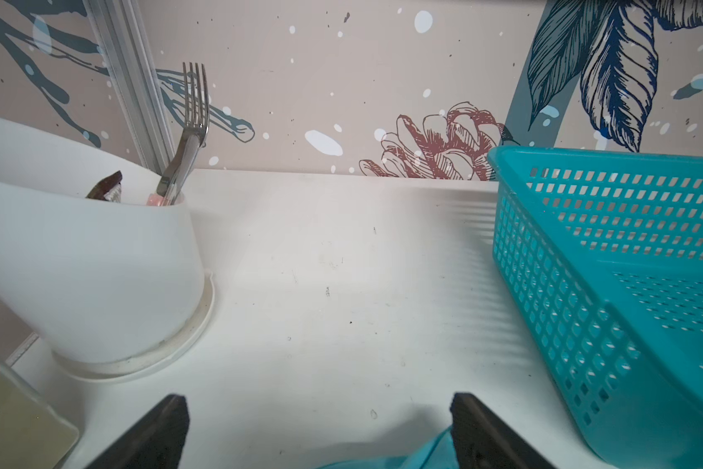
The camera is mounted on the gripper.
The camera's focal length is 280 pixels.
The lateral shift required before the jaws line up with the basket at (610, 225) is twelve inches to the right.
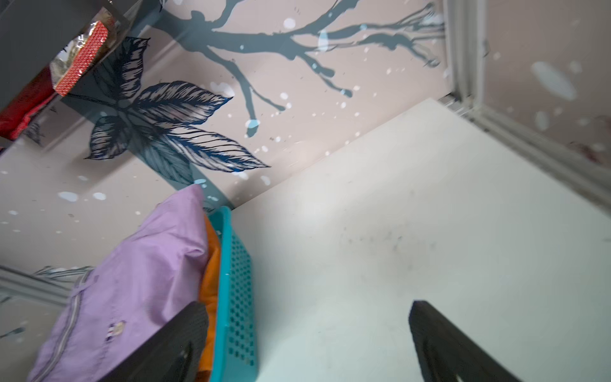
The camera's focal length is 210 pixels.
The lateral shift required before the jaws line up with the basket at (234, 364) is three inches to the left.
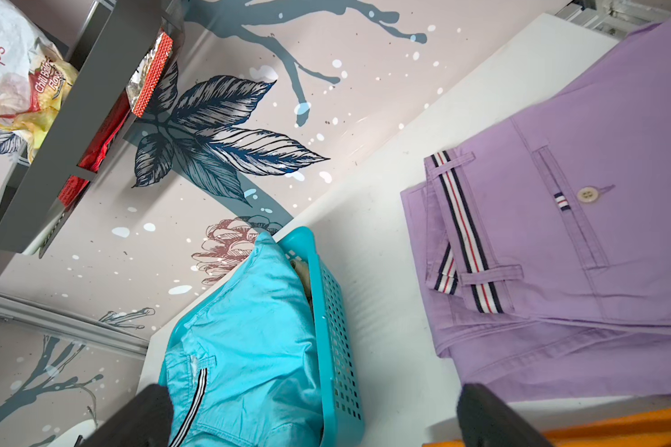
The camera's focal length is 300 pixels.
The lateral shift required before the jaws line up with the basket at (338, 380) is one inch to the right.
